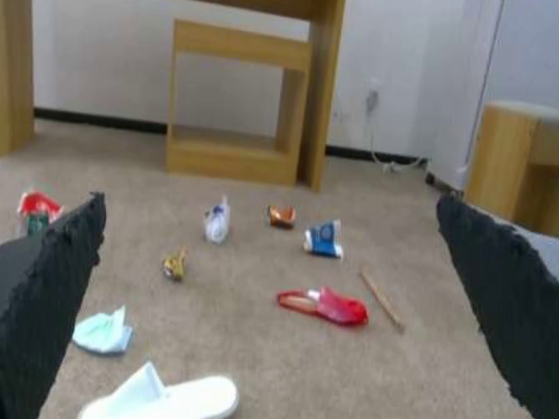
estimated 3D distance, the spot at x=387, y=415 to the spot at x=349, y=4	1.915m
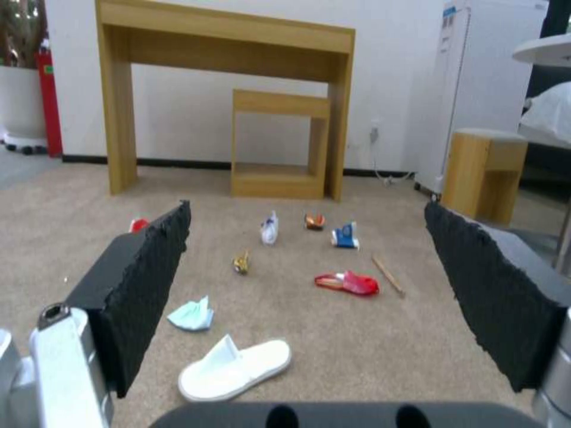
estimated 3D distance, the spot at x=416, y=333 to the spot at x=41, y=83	2.636m
